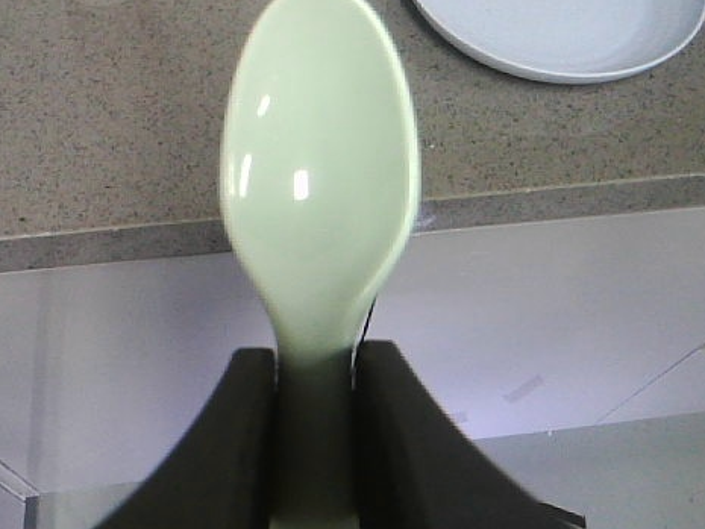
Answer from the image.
In camera coordinates, the mint-green spoon at (320, 164) has a depth of one hundred twenty-two millimetres.
The distance from the camera to point (629, 405) exceeds that to point (237, 170) by nine hundred sixty-nine millimetres.
From where the picture was taken, point (699, 447) is about one thousand three hundred sixteen millimetres away.
The range from the camera to point (297, 358) is one hundred eighteen millimetres.
The real-world distance between the mint-green spoon at (320, 164) and point (672, 32) is approximately four hundred eighty-one millimetres.
